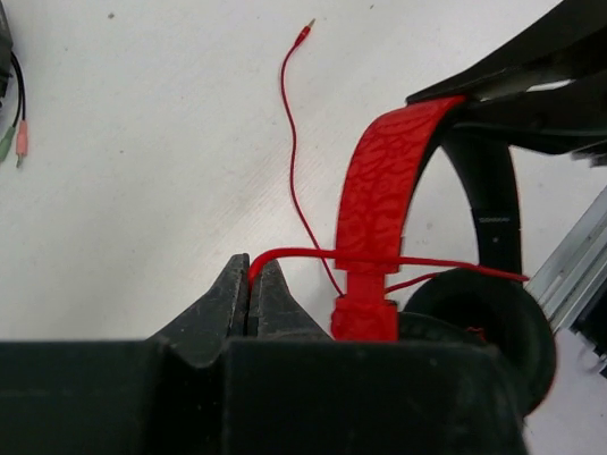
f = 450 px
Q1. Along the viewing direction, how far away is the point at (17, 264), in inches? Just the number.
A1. 15.2

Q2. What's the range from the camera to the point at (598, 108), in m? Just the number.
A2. 0.157

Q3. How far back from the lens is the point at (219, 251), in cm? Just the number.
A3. 41.0

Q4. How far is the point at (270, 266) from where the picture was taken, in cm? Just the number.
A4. 13.5

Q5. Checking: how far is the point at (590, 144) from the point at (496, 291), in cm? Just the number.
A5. 10.7

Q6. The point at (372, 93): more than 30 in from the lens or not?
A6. No

